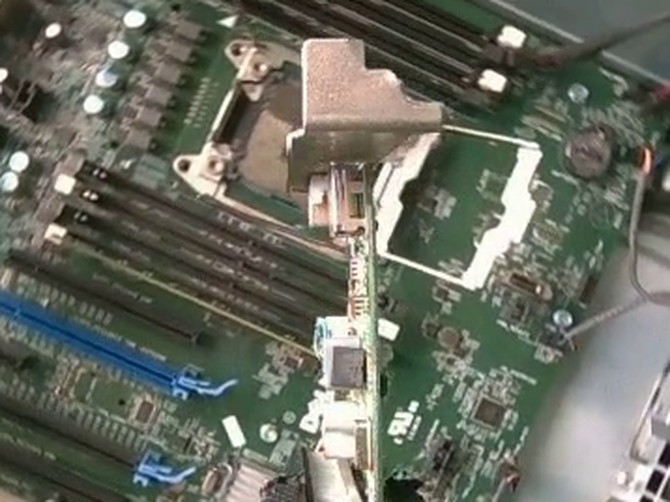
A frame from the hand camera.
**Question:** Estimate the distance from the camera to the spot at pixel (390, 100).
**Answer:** The camera is 12.8 cm from the spot at pixel (390, 100).

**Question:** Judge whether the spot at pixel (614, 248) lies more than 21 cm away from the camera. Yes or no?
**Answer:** yes

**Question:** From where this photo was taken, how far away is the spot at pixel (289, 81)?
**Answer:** Somewhere near 32.8 cm.

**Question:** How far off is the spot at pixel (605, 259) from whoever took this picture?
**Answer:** I'd estimate 33.7 cm.

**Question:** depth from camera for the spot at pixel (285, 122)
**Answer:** The depth is 32.6 cm.

